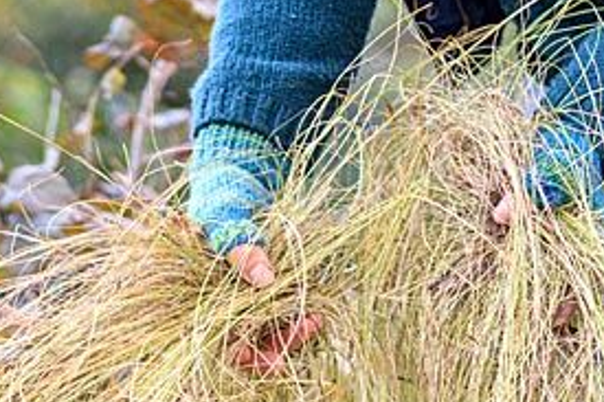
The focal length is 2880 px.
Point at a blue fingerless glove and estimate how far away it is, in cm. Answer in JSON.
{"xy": [233, 183], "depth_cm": 244.9}
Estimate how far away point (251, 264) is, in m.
2.38
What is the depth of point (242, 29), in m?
2.50
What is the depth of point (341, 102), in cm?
254.0
